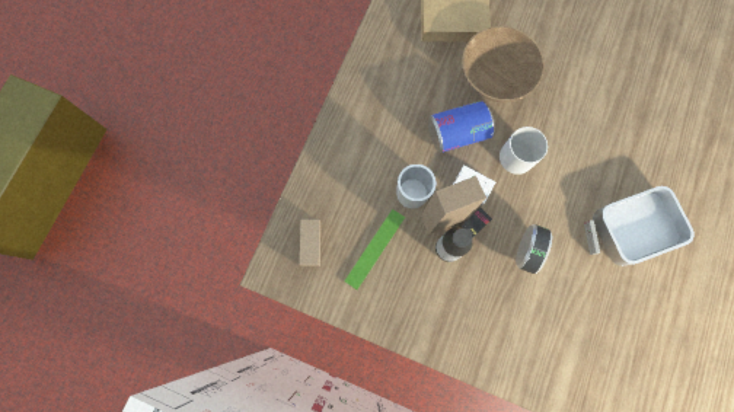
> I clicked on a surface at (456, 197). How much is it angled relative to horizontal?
0°
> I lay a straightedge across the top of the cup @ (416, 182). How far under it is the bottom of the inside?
81 mm
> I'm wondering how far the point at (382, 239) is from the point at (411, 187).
115 mm
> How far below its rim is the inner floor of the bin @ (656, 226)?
39 mm
